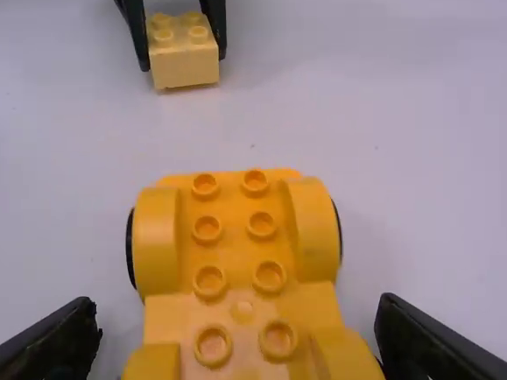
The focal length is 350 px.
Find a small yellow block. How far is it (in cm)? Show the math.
Position in the image: (183, 45)
Endpoints: (148, 52), (216, 44)
Apparent size = √((216 − 148)² + (52 − 44)²) = 68 px
True size ≈ 3.1 cm
Distance = focal length × true size / apparent size = 350 × 3.1 / 68 = 16.0 cm
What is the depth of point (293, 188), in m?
0.094
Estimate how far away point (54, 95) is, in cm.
17.7
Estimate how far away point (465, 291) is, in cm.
11.4
